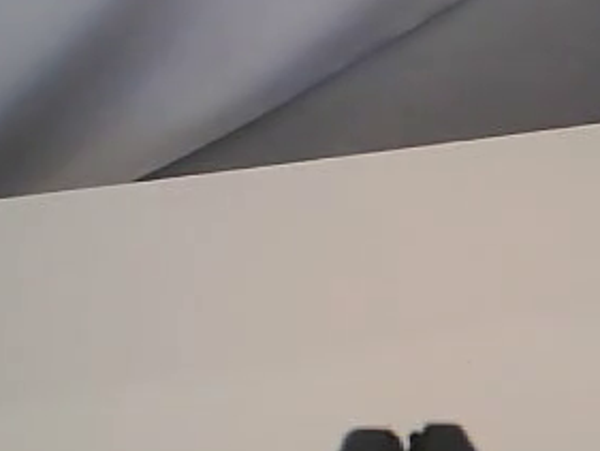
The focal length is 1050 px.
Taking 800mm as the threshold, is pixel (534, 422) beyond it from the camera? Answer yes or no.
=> no
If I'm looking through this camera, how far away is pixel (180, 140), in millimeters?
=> 991
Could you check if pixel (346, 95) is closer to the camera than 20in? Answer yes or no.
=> no
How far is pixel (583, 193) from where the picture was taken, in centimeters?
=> 61.6
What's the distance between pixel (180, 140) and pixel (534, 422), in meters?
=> 0.617
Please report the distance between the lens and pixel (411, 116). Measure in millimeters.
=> 1009
